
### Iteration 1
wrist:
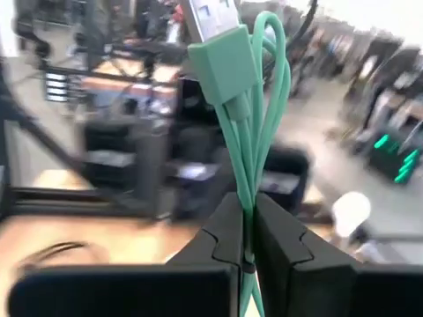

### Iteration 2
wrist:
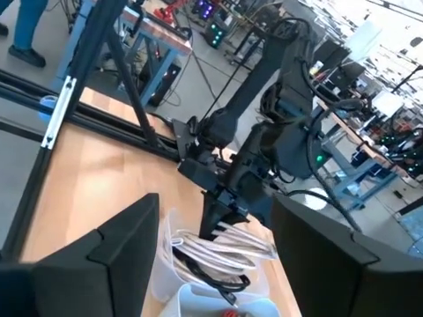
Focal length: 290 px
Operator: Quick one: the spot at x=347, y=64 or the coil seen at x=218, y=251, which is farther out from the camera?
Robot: The spot at x=347, y=64.
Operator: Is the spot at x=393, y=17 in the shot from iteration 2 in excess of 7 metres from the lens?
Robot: No.
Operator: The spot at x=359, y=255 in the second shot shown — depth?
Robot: Around 0.07 metres.
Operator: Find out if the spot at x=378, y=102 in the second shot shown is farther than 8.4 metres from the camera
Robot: No.
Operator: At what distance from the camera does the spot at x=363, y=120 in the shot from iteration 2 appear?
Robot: Around 3.64 metres.
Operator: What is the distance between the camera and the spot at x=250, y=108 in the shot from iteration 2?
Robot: Around 0.71 metres.
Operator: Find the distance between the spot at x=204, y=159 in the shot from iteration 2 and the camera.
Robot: Around 0.77 metres.
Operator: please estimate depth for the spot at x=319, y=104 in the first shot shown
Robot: Around 4.76 metres.
